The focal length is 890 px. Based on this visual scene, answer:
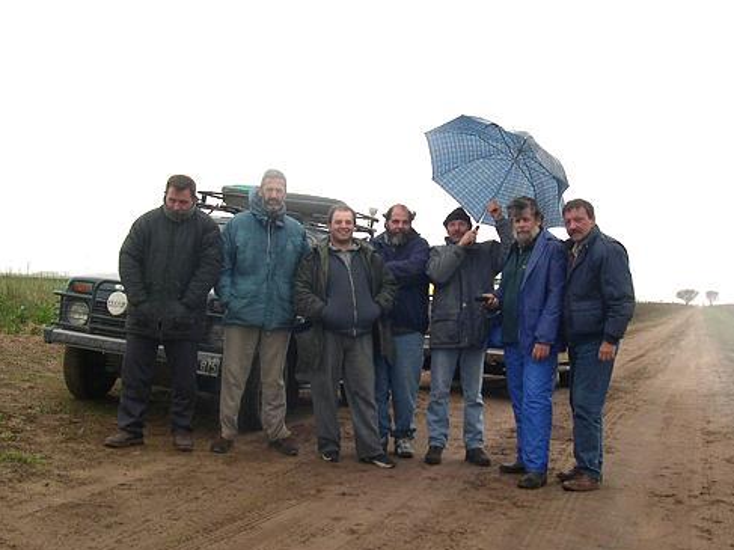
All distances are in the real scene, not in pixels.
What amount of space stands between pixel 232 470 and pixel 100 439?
1398 millimetres

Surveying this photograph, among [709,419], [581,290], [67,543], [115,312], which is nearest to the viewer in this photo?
[67,543]

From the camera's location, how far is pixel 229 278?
6.94m

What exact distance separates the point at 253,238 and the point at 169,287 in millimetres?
740

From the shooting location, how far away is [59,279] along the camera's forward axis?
20145mm

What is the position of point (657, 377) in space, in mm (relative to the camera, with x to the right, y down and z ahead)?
(5029, 1772, 15254)

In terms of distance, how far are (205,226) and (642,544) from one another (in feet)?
12.9

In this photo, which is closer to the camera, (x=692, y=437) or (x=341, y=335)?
(x=341, y=335)

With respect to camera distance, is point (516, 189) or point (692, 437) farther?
point (692, 437)

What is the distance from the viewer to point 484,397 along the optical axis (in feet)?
37.8

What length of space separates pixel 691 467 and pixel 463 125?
3.32 meters

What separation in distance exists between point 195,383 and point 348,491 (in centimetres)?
183

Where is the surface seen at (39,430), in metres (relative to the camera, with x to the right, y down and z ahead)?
(-2.63, 1.25, 7.17)

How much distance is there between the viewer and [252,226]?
22.8 ft

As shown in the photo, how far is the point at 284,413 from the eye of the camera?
7.09 meters

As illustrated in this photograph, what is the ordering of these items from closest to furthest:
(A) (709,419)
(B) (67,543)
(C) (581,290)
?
(B) (67,543) < (C) (581,290) < (A) (709,419)

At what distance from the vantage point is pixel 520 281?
6575 millimetres

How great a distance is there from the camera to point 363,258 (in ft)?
22.3

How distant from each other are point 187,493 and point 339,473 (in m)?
1.24

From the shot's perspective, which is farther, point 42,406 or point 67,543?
point 42,406

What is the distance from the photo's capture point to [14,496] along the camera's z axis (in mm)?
5344

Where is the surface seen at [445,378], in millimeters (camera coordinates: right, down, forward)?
(619, 821, 6994)

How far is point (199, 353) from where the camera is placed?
7451 millimetres
